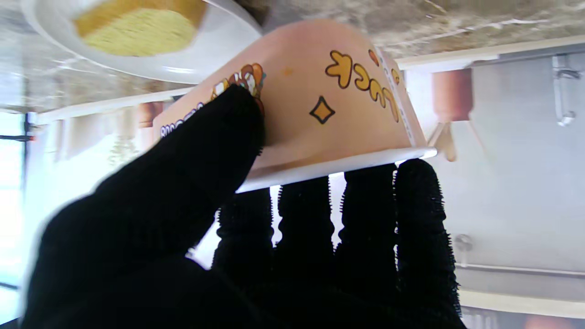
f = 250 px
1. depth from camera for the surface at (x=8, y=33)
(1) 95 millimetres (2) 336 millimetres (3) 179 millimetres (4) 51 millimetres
(2)
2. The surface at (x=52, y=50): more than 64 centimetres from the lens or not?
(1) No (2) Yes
(1)
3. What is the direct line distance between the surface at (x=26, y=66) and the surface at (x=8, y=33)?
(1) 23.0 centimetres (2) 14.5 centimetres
(2)
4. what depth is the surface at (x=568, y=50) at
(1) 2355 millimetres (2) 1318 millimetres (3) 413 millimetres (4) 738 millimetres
(3)
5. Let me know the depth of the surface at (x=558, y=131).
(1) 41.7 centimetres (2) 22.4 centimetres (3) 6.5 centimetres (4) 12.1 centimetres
(1)
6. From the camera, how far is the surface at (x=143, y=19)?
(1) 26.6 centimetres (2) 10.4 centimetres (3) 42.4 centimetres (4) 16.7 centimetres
(1)
